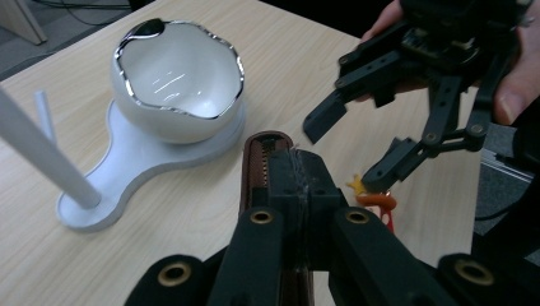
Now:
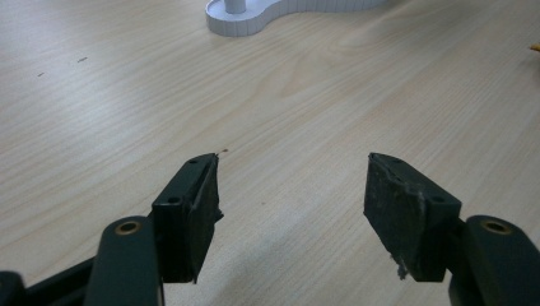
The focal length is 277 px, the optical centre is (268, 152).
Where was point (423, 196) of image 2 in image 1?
on the gripper
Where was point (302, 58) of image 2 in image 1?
[164, 248]
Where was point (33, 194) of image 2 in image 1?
out of view
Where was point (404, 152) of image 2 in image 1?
out of view
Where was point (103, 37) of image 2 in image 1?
out of view
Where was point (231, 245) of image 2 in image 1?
out of view
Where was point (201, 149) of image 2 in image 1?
out of view
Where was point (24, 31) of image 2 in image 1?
out of view
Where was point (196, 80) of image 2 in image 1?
out of view
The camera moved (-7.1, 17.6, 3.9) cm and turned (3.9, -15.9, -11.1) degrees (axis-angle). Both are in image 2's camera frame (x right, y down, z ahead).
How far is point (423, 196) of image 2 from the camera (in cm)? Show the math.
Match in image 1: it moves with the camera, so can't triangulate
Depth ~ 6.9 cm
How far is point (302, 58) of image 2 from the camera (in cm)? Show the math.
Match in image 1: (164, 248)
Lens distortion: small
Without the rotation = (164, 248) rotated by (-3.9, 15.9, 11.1) degrees = (226, 248)
Shift in y = 248 - 58 = 190 px
Pixels from centre = 248 - 152 = 96 px
Depth = (focal length * move down - pixels from centre * move ahead) / shift = (277 * 17.6 - 96 * 3.9) / 190 = (4875.2 - 374.4) / 190 = 4500.8 / 190 = 23.7 cm
